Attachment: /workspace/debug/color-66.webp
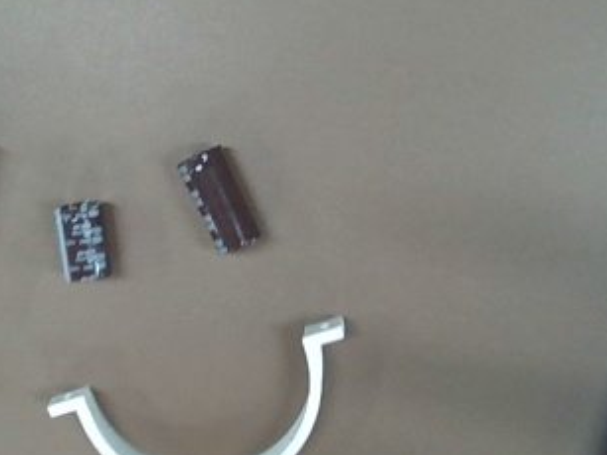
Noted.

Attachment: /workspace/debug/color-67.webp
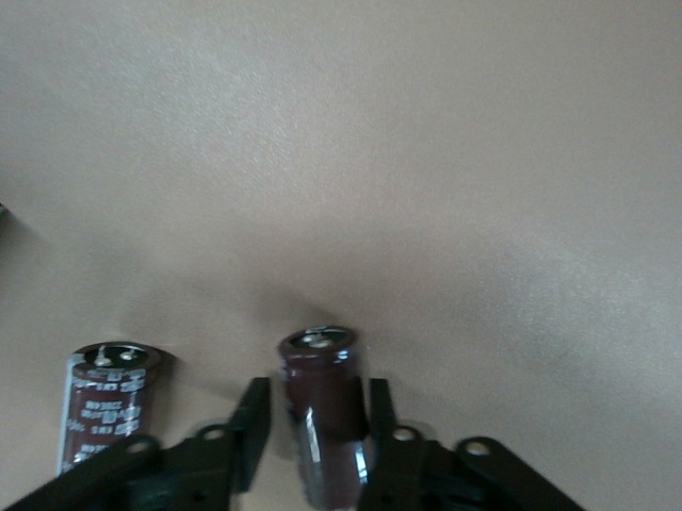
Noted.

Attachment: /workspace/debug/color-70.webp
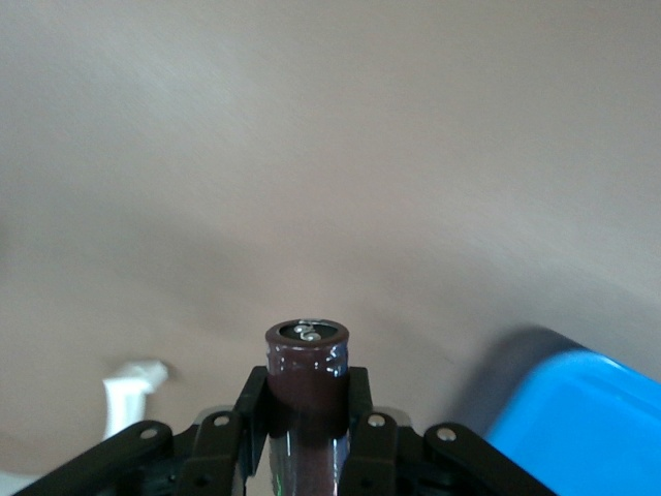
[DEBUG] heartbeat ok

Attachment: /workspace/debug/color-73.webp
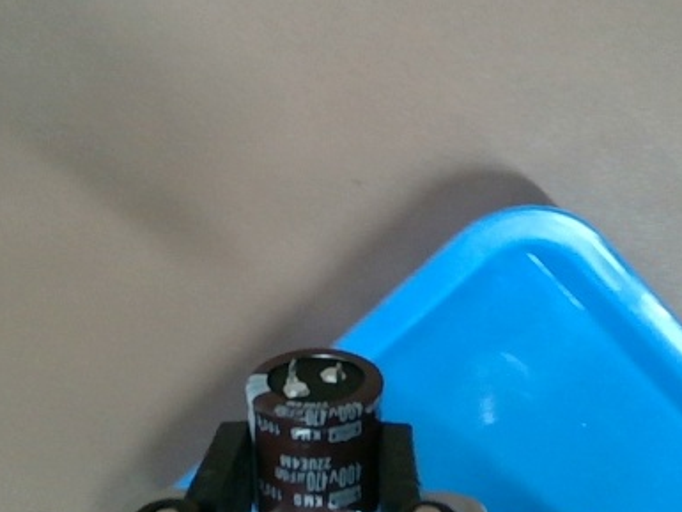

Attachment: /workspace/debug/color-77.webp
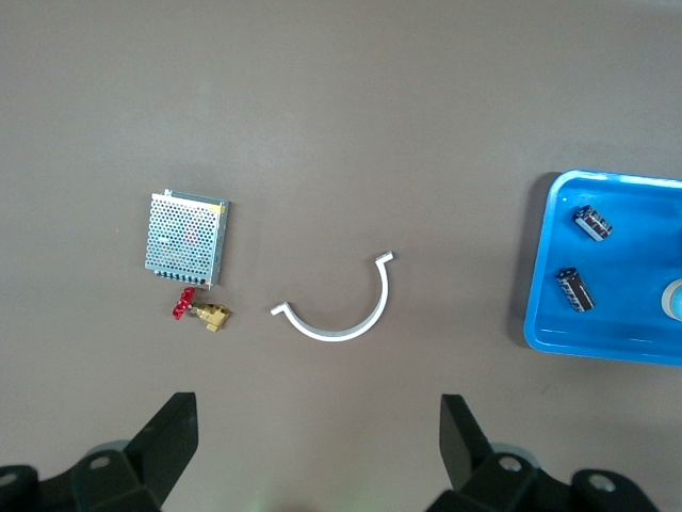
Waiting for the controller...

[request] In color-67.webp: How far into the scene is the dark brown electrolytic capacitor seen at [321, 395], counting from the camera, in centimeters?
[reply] Approximately 13.4 cm.
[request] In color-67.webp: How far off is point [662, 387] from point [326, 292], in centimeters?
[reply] They're about 14.5 cm apart.
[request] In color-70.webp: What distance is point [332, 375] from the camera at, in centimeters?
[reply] I'd say 13.7 cm.
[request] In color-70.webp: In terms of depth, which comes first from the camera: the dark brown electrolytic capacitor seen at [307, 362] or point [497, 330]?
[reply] I'd say the dark brown electrolytic capacitor seen at [307, 362].
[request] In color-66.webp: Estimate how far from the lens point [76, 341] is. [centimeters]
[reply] 49.6 cm, roughly.
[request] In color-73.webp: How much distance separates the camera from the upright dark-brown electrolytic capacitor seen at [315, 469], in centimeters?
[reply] I'd estimate 14.6 cm.
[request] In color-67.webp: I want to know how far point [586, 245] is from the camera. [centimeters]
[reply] 16.2 cm, roughly.
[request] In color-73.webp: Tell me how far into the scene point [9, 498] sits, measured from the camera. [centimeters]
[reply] Roughly 32.5 cm.
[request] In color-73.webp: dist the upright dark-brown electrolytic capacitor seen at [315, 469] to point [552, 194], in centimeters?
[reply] About 17.0 cm apart.
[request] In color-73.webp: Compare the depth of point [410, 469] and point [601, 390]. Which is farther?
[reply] Point [601, 390] is farther.
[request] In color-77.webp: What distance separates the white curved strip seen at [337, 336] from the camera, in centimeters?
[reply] It's 61.7 cm away.
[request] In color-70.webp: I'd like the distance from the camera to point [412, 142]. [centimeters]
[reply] I'd say 24.3 cm.
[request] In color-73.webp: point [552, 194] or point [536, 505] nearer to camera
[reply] Point [552, 194], I think.
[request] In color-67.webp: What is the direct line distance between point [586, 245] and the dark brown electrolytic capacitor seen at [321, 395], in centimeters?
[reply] About 11.8 cm apart.
